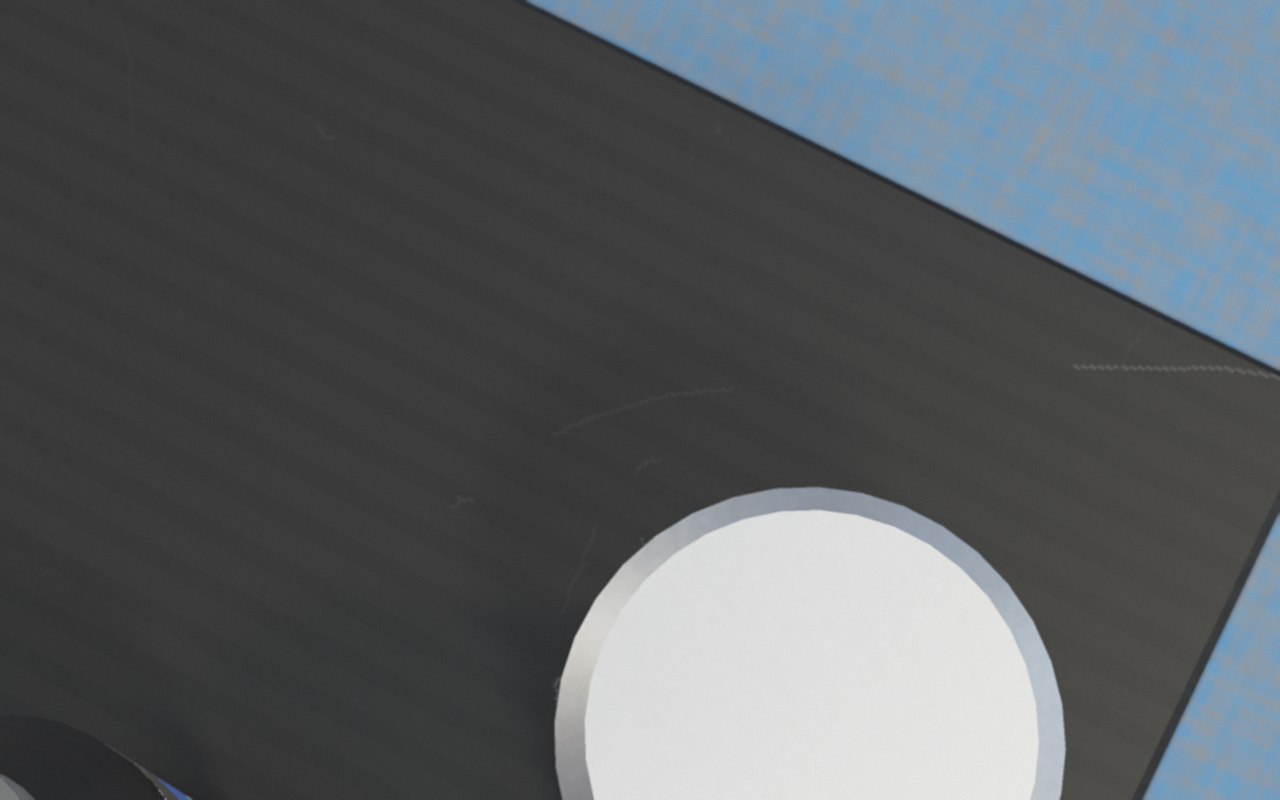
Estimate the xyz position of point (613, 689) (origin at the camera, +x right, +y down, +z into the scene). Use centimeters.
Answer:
(-0.3, 3.7, 33.7)

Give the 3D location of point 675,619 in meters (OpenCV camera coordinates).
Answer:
(0.005, 0.028, 0.339)

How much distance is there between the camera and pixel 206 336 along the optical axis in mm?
476

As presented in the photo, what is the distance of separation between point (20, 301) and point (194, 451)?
0.043 meters

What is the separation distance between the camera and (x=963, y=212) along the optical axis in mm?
1214

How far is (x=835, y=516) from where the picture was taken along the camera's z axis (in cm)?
34.2

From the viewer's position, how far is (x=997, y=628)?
33.8 centimetres

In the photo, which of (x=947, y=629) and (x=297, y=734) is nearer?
(x=947, y=629)

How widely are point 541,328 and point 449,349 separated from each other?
0.67 inches

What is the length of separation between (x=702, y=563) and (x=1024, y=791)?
0.050 m

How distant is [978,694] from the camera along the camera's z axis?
1.103ft

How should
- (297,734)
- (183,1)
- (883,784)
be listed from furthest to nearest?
(183,1), (297,734), (883,784)

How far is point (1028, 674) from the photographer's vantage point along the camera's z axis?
13.27 inches

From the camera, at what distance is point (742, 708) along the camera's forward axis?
33.6cm

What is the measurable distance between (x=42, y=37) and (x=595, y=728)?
0.218m

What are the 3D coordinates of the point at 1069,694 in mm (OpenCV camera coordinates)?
(75, 52, 459)

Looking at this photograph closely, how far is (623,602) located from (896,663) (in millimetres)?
36

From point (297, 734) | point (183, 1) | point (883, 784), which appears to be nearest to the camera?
point (883, 784)

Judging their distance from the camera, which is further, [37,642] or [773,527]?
[37,642]

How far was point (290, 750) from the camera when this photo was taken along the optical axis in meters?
0.457

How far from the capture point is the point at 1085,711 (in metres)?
0.458

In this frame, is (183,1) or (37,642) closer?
(37,642)
